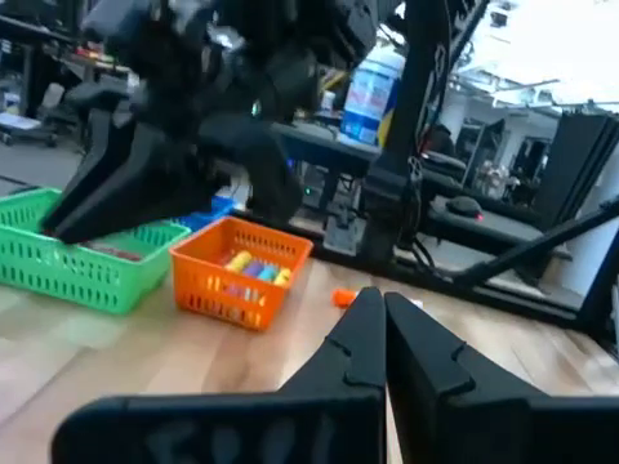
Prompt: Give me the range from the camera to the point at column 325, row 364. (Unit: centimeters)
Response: 6.7 cm.

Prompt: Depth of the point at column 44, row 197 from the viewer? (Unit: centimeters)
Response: 43.5 cm.

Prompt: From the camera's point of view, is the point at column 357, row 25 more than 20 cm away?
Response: Yes.

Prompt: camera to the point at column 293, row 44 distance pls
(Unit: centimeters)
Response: 29.8 cm.

